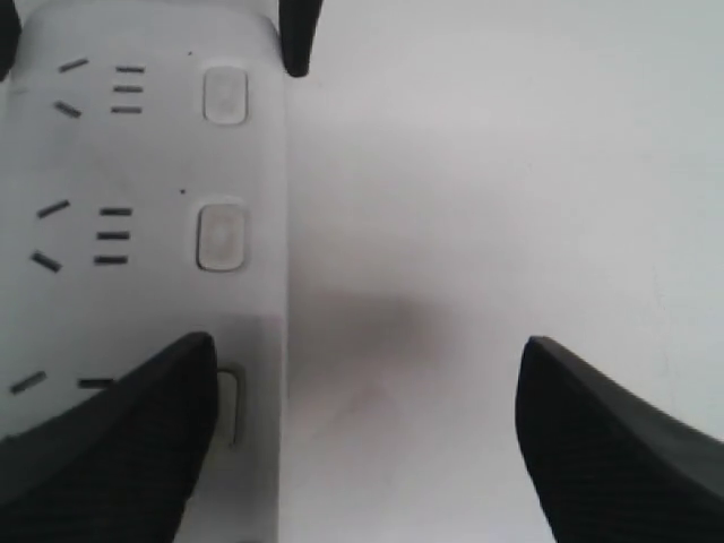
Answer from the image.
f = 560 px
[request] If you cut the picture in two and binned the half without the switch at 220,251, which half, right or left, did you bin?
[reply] right
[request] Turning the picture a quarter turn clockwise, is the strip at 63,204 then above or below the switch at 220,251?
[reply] above
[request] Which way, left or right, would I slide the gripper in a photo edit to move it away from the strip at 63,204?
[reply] right
